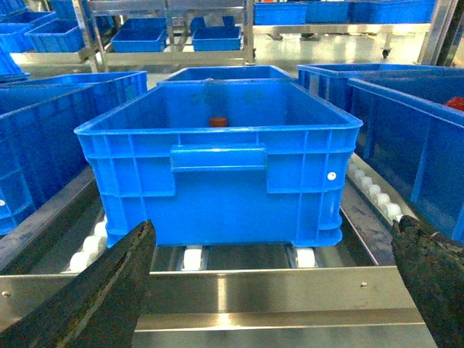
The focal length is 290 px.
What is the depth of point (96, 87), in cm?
74.0
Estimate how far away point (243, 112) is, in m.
0.714
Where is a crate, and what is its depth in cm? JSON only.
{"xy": [217, 175], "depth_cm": 32.6}
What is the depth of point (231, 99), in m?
0.705
